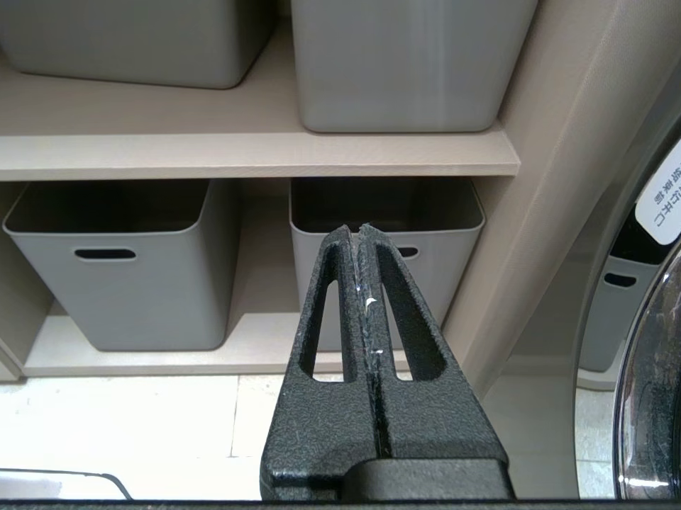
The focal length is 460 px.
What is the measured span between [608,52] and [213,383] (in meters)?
0.731

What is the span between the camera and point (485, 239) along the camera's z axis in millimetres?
628

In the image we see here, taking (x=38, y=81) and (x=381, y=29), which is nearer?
(x=381, y=29)

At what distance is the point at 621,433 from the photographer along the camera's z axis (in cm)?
35.3

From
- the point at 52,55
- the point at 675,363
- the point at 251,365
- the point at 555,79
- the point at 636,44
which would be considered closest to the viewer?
the point at 675,363

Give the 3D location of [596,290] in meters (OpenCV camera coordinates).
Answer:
(0.212, 0.029, 0.392)

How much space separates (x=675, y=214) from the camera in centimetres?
30.4

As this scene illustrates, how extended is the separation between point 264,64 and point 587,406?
592 millimetres

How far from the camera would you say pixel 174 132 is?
0.538m

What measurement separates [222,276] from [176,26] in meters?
0.381

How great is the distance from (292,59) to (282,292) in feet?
1.409

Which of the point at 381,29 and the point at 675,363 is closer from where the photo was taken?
the point at 675,363

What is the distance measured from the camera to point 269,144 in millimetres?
530

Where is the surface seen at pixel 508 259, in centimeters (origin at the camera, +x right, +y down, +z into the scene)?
(20.2, 0.5, 57.0)

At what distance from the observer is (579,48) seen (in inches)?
16.15

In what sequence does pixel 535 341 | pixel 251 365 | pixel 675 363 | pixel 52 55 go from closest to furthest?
1. pixel 675 363
2. pixel 535 341
3. pixel 52 55
4. pixel 251 365

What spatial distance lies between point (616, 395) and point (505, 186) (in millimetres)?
279

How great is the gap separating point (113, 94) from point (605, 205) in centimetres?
58.8

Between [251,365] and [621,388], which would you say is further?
[251,365]

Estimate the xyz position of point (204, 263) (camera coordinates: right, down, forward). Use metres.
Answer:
(-0.196, 0.012, 0.643)

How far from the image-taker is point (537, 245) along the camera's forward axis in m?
0.547

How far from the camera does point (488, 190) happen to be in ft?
2.010

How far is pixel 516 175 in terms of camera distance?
53.3 cm
